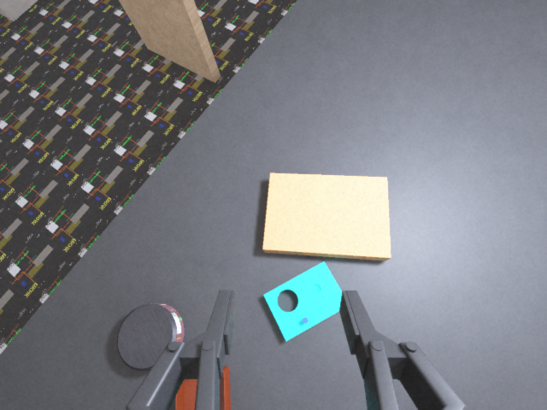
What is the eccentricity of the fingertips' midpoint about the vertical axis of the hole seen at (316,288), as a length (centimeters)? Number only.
3.5

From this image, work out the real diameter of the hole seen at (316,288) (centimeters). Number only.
1.4

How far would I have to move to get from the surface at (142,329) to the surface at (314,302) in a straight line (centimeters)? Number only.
24.0

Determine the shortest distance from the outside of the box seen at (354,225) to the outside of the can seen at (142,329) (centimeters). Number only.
15.4

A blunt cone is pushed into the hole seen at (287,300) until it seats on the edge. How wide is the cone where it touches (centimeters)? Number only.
3.1

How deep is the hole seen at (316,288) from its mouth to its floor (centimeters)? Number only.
0.4

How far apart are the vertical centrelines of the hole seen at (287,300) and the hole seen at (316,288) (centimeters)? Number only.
4.4

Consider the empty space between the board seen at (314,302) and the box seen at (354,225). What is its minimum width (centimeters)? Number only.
1.0

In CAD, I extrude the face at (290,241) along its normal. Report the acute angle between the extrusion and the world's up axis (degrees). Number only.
0

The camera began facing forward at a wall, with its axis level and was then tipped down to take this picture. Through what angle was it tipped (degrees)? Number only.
70

